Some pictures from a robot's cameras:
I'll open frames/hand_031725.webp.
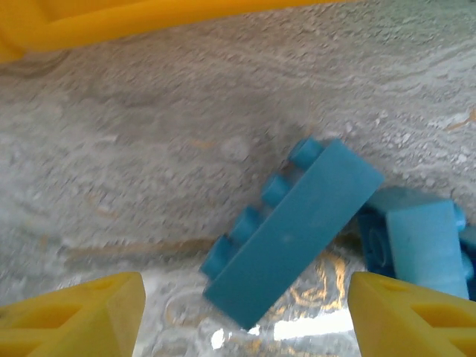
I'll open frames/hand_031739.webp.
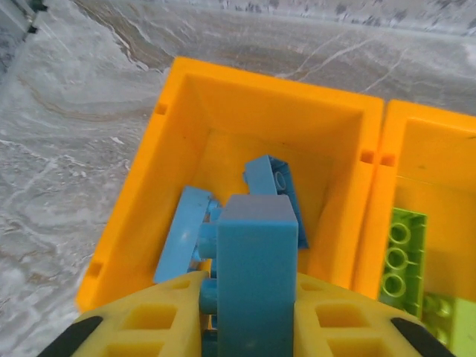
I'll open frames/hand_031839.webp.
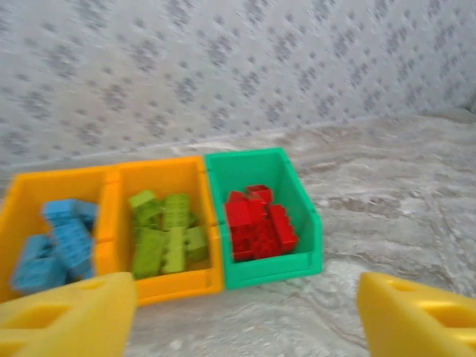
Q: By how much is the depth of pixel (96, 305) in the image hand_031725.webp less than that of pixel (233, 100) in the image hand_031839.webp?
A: 18.8 in
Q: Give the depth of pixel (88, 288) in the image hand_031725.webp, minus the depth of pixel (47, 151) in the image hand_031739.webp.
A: -6.8 in
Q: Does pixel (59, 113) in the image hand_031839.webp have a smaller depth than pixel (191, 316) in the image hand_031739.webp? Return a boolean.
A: false
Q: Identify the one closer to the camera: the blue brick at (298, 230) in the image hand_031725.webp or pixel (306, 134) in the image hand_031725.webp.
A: the blue brick at (298, 230) in the image hand_031725.webp
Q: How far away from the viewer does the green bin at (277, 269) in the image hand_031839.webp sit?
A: around 13.4 in
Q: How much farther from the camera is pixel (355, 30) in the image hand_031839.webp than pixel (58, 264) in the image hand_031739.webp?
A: 11.7 in
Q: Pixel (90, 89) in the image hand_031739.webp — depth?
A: around 10.4 in
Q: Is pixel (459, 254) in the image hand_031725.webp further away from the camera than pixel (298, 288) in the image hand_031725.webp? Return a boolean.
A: false
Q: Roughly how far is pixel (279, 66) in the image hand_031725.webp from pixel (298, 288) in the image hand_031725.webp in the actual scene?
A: around 3.5 in
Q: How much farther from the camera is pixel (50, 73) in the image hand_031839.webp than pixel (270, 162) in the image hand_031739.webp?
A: 9.1 in
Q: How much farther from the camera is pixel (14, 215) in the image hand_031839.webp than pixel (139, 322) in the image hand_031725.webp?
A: 9.8 in
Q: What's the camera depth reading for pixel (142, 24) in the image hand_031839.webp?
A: around 16.4 in
